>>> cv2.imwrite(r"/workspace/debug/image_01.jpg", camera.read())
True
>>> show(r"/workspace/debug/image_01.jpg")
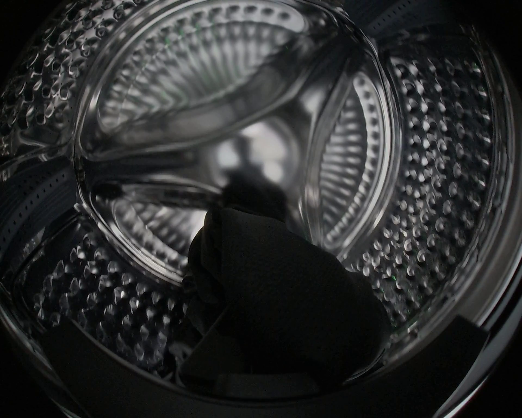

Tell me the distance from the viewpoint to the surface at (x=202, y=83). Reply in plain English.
Seen from the camera, the surface at (x=202, y=83) lies at a depth of 0.100 m.

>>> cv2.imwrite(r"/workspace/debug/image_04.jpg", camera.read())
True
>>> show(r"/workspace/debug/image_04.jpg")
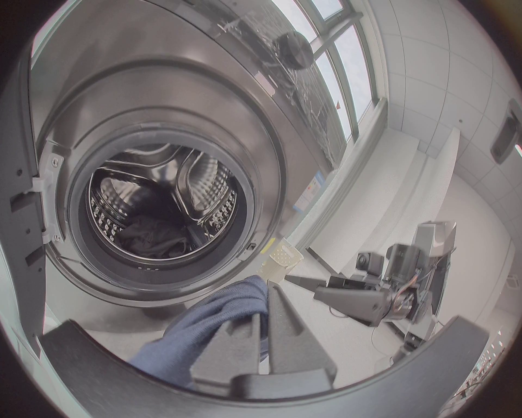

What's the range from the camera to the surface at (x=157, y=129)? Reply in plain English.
The surface at (x=157, y=129) lies at roughly 0.116 m from the camera.

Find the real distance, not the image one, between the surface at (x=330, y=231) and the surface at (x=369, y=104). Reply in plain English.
The surface at (x=369, y=104) lies at a distance from the surface at (x=330, y=231) of about 2.211 m.

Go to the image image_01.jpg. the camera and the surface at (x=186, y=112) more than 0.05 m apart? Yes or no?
yes

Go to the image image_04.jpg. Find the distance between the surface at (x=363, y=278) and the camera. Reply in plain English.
The surface at (x=363, y=278) appears at a camera distance of 0.148 m.

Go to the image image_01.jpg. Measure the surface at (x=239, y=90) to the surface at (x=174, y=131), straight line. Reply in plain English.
As the crow flies, the surface at (x=239, y=90) to the surface at (x=174, y=131) is 0.076 m.

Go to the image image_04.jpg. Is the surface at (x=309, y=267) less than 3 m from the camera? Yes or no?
yes

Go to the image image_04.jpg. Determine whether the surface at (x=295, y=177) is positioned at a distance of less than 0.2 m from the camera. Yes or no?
no

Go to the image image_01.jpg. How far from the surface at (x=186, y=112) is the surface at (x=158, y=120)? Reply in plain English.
distance from the surface at (x=158, y=120) to the surface at (x=186, y=112) is roughly 0.033 m

